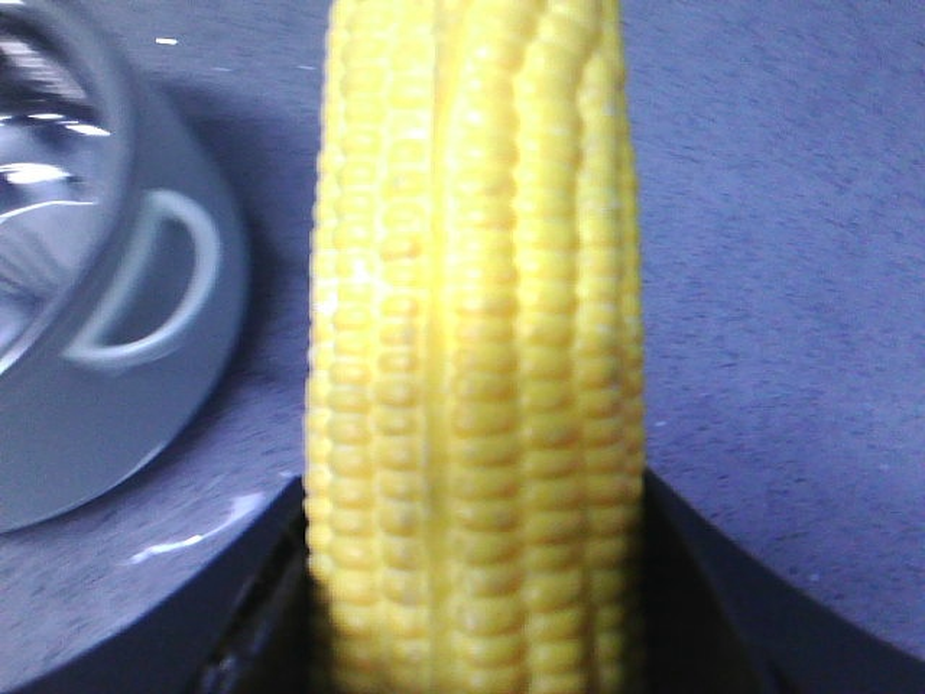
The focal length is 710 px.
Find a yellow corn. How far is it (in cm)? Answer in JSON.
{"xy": [473, 422], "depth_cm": 7.8}
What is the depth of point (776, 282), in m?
0.379
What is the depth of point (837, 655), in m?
0.064
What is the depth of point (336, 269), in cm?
8.5
